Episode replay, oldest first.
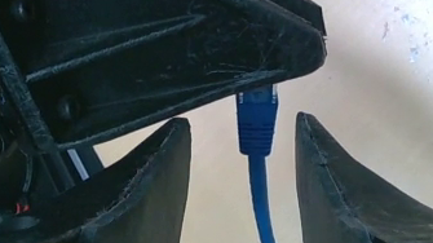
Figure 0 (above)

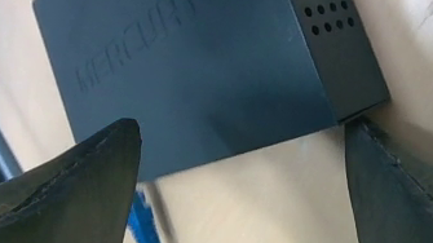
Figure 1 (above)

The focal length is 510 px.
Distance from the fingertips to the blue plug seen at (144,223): 5 in.
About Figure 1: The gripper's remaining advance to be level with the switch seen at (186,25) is 1 in.
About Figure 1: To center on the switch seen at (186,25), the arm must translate left.
